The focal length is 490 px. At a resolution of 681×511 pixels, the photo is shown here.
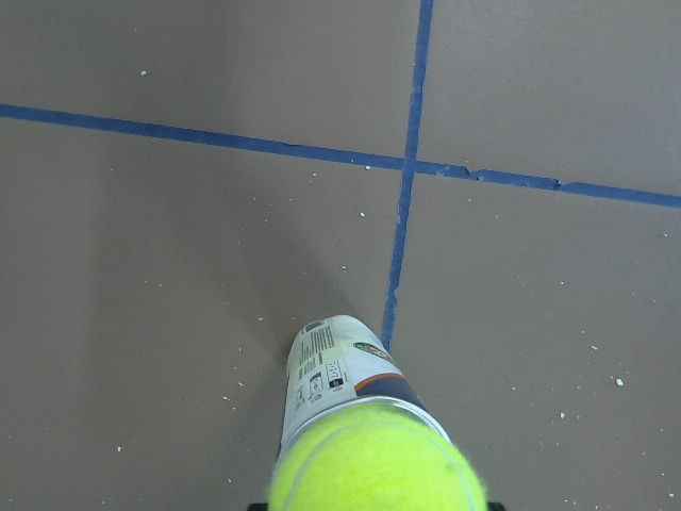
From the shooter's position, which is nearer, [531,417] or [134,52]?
[134,52]

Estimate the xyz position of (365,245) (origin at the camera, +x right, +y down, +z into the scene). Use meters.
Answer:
(0.020, -0.010, 0.402)

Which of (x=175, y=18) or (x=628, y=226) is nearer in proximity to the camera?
(x=175, y=18)

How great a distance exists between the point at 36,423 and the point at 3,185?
0.189 meters

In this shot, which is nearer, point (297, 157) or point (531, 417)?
point (297, 157)

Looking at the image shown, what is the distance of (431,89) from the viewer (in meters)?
0.397

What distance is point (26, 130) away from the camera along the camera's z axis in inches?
14.80

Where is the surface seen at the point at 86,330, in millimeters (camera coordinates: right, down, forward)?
(-200, 58, 390)

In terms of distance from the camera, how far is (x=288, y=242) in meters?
0.397

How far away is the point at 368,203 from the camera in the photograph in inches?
15.74

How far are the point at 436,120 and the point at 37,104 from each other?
0.310 meters

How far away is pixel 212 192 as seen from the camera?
0.390 m

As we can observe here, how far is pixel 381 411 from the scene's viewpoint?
0.192 metres

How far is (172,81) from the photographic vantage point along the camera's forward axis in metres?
0.381

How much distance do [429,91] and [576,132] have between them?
128 millimetres

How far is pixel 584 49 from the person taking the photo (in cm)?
40.4

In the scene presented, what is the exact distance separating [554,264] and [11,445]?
46.7 centimetres

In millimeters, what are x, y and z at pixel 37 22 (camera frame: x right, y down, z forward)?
(-229, -178, 371)

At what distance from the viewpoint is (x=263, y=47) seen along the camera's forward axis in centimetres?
38.5

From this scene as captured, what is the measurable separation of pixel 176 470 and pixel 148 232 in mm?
195

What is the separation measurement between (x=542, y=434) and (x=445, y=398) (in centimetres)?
9.3
